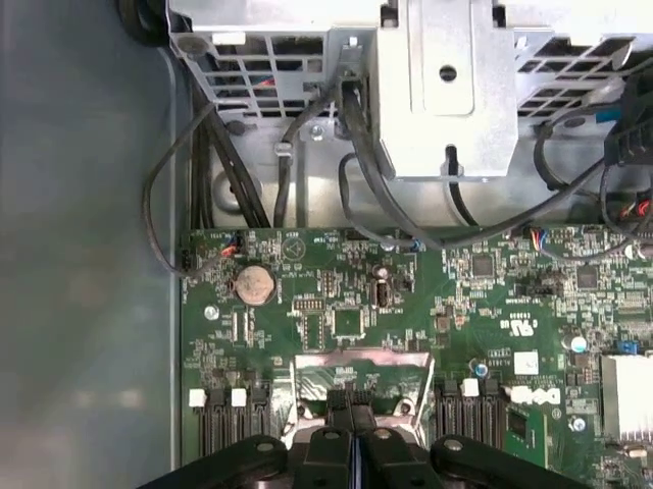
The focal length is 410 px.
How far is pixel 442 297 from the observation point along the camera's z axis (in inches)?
8.58

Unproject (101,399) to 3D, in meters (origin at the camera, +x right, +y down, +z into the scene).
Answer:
(-0.077, 0.053, 0.139)

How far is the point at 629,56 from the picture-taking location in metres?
0.163

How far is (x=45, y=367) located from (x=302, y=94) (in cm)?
15.4

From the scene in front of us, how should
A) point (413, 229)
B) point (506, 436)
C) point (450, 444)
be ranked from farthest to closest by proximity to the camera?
point (506, 436) → point (413, 229) → point (450, 444)

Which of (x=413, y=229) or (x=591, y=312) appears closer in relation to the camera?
(x=413, y=229)

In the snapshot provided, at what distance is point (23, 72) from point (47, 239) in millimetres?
43

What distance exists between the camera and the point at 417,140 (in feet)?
0.453

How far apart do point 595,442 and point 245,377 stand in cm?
19.1

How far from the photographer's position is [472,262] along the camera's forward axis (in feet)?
0.719

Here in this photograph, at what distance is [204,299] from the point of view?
21.5 centimetres

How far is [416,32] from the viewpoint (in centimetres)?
14.0

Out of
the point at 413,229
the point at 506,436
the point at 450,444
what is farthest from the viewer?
the point at 506,436

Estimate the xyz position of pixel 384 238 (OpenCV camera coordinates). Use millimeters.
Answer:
(29, -5, 198)

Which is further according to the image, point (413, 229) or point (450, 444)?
point (413, 229)

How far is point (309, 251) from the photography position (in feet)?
0.714

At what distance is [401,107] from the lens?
0.454 ft

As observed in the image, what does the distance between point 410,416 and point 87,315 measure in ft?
0.536

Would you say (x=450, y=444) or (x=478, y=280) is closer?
(x=450, y=444)

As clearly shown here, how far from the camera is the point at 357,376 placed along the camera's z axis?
21.5cm

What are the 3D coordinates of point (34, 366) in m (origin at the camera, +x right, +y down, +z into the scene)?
(-0.076, 0.031, 0.105)

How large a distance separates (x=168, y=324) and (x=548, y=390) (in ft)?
0.669

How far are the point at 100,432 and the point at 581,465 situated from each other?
23.4 cm
